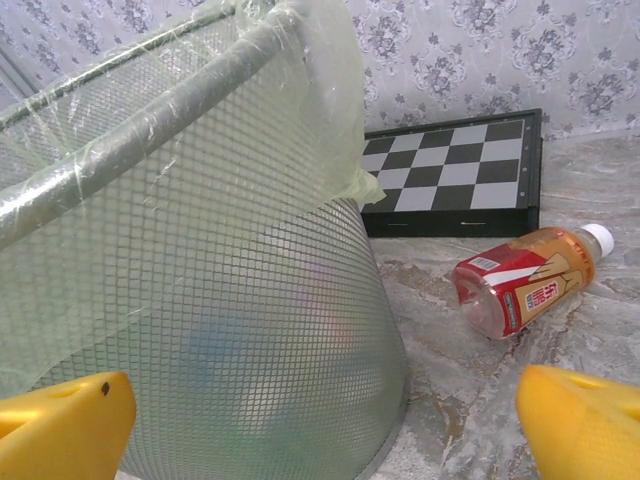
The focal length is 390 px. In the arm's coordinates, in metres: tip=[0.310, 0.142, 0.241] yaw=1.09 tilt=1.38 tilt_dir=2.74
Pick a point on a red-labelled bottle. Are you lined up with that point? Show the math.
Red-labelled bottle: pixel (524, 279)
Where the gripper would land if it went straight down: below the picture
Gap right in the picture ~ 0.097 m
Gap up in the picture ~ 0.154 m
Picture right, in the arm's axes = (cos(yaw), sin(yaw)) = (cos(1.09), sin(1.09)) = (0.462, 0.887)
Picture up, in the arm's axes = (-sin(yaw), cos(yaw)) = (-0.887, 0.462)
Move = gap right * picture right + gap up * picture up = 0.097 * (0.462, 0.887) + 0.154 * (-0.887, 0.462) = (-0.092, 0.157) m
Goal = tip + move = (0.310, 0.142) + (-0.092, 0.157) = (0.218, 0.299) m
Distance to move = sqrt((-0.092)**2 + 0.157**2) = 0.182 m
Lined up (within 0.02 m)? 0.182 >= 0.02, so no
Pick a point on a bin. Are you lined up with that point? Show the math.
Bin: pixel (190, 290)
Where the gripper would land if it went straight down: below the picture
Gap right in the picture ~ -0.044 m
Gap up in the picture ~ 0.040 m
Picture right, in the arm's axes = (cos(yaw), sin(yaw)) = (cos(1.09), sin(1.09)) = (0.462, 0.887)
Picture up, in the arm's axes = (-sin(yaw), cos(yaw)) = (-0.887, 0.462)
Move = gap right * picture right + gap up * picture up = -0.044 * (0.462, 0.887) + 0.040 * (-0.887, 0.462) = (-0.056, -0.021) m
Goal = tip + move = (0.310, 0.142) + (-0.056, -0.021) = (0.254, 0.121) m
Distance to move = sqrt((-0.056)**2 + (-0.021)**2) = 0.060 m
Lined up (within 0.02 m)? 0.060 >= 0.02, so no
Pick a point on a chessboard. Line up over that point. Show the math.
Chessboard: pixel (450, 174)
Where the gripper would land if it went straight down: below the picture
Gap right in the picture ~ 0.090 m
Gap up in the picture ~ 0.339 m
Picture right, in the arm's axes = (cos(yaw), sin(yaw)) = (cos(1.09), sin(1.09)) = (0.462, 0.887)
Picture up, in the arm's axes = (-sin(yaw), cos(yaw)) = (-0.887, 0.462)
Move = gap right * picture right + gap up * picture up = 0.090 * (0.462, 0.887) + 0.339 * (-0.887, 0.462) = (-0.259, 0.236) m
Goal = tip + move = (0.310, 0.142) + (-0.259, 0.236) = (0.051, 0.378) m
Distance to move = sqrt((-0.259)**2 + 0.236**2) = 0.350 m
Lined up already (within 0.02 m)? 0.350 >= 0.02, so no
